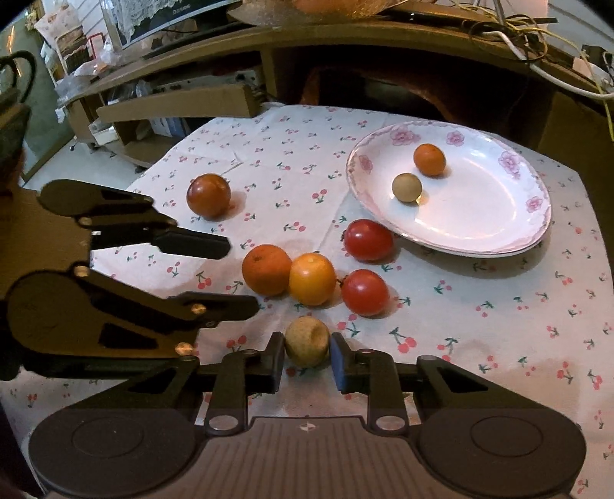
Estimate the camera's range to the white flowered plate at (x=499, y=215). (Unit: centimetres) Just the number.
20.1
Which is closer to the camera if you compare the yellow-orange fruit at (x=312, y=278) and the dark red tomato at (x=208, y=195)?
yellow-orange fruit
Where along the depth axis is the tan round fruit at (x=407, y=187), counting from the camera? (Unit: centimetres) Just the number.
20.8
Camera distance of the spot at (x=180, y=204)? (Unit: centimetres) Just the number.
28.2
